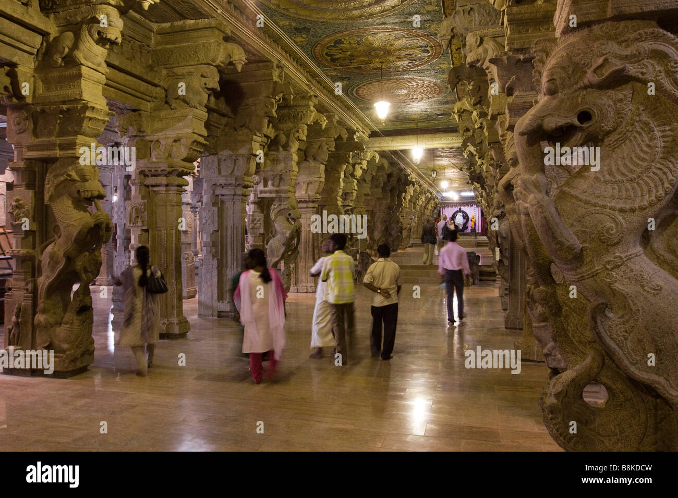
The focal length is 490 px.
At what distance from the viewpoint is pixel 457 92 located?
10.7 metres

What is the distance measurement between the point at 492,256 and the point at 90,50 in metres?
17.0

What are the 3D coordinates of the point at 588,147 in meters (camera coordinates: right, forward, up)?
(1.39, 2.75, 0.56)

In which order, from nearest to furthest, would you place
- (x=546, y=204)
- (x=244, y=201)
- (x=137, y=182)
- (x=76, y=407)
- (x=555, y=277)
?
1. (x=546, y=204)
2. (x=555, y=277)
3. (x=76, y=407)
4. (x=137, y=182)
5. (x=244, y=201)

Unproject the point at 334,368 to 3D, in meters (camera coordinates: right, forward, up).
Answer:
(-0.05, 5.91, -1.43)

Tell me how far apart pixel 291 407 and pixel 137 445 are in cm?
137

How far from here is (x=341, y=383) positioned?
5297 mm

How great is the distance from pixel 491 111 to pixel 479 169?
10797mm

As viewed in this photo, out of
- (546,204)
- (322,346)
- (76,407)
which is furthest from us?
(322,346)

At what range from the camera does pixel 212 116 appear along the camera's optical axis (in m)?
9.16

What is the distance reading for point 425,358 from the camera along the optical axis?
21.0 feet

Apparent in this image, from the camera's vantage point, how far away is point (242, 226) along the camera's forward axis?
32.2 feet

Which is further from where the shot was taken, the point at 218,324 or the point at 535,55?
the point at 218,324

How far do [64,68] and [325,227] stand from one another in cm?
962

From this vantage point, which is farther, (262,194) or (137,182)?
(262,194)

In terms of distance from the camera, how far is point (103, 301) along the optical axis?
39.6 feet

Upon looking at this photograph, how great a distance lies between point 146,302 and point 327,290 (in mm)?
2140

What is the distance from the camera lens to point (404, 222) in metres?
30.3

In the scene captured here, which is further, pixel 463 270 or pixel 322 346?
pixel 463 270

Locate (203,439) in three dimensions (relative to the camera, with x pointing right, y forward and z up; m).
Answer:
(-1.03, 3.78, -1.46)

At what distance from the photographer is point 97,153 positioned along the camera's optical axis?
5.78m

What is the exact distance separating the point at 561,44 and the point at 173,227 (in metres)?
6.35

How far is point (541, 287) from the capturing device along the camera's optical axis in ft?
9.75
